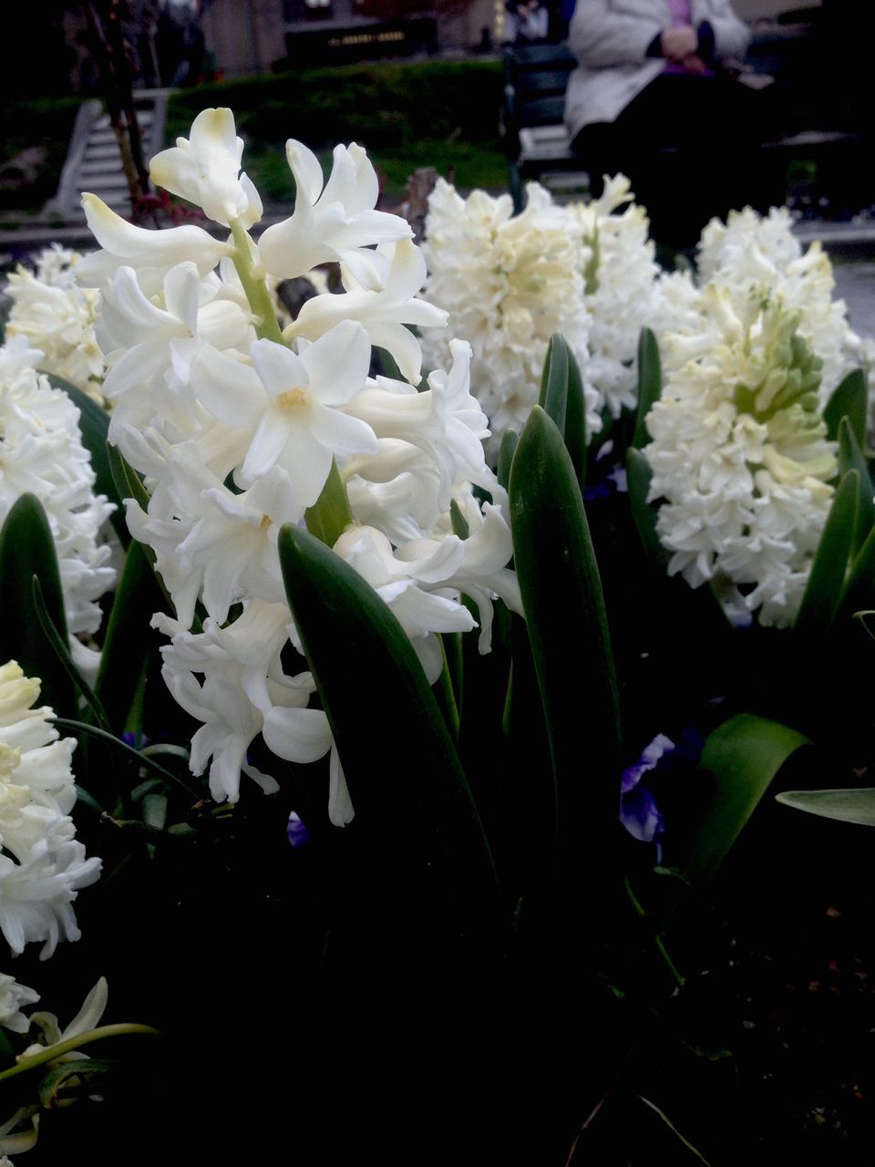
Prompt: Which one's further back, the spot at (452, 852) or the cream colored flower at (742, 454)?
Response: Of the two, the spot at (452, 852) and the cream colored flower at (742, 454), the farther is the cream colored flower at (742, 454).

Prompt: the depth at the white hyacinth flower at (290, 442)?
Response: Along the camera's viewing axis, the white hyacinth flower at (290, 442) is 397 millimeters out.

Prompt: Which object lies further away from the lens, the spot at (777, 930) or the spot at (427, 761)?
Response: Checking the spot at (777, 930) against the spot at (427, 761), the farther from the camera turns out to be the spot at (777, 930).

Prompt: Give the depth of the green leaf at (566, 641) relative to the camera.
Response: The distance between the camera and the green leaf at (566, 641) comes out to 428 millimeters.

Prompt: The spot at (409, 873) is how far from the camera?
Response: Measured from the camera, the spot at (409, 873) is 428 millimeters away.

